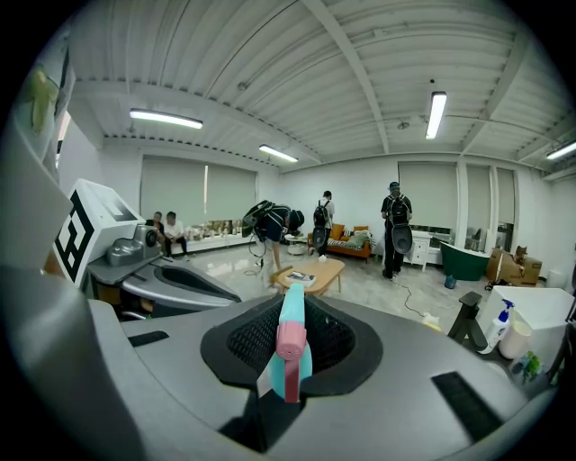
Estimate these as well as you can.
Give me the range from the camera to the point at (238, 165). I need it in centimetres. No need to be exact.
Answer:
From the viewpoint of this photo, the point at (238, 165) is 375 cm away.
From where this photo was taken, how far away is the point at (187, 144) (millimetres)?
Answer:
Looking through the camera, the point at (187, 144) is about 2624 mm away.
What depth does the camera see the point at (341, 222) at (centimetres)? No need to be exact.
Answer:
The estimated depth of the point at (341, 222) from the camera is 379 cm.
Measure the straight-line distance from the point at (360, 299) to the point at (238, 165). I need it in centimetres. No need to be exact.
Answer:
The segment joining the point at (360, 299) and the point at (238, 165) has a length of 440 cm.
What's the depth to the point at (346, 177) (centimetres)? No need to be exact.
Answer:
The distance between the lens and the point at (346, 177) is 357 cm.
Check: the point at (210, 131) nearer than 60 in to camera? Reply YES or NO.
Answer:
NO
